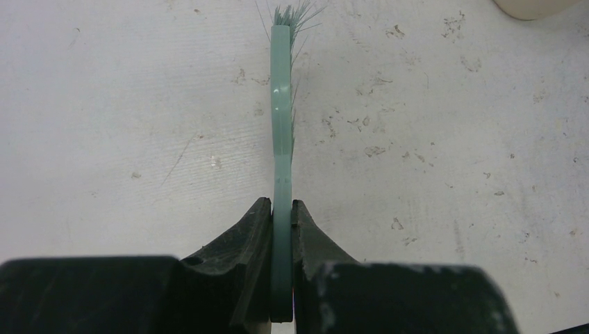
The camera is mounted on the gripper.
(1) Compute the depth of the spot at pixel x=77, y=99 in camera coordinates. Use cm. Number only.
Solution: 28.6
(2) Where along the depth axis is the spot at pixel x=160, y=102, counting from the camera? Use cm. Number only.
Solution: 29.4
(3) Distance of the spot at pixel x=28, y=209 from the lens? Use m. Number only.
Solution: 0.275
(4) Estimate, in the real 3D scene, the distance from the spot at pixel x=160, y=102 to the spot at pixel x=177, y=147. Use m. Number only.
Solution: 0.047
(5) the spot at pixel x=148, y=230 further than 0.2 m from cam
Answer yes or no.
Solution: Yes
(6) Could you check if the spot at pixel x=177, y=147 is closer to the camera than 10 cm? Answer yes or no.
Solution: No
